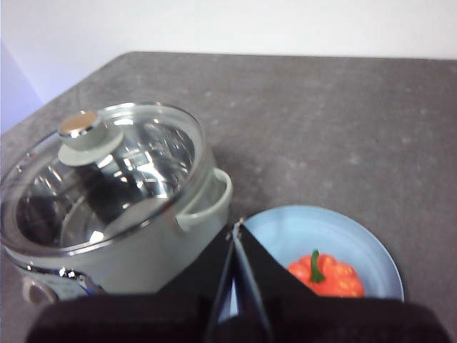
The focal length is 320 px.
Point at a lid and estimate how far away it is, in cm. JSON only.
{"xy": [116, 163], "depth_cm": 45.6}
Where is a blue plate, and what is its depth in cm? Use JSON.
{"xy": [289, 231], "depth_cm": 40.7}
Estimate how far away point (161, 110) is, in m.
0.424
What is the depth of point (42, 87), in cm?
141.0
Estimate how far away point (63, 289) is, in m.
0.299
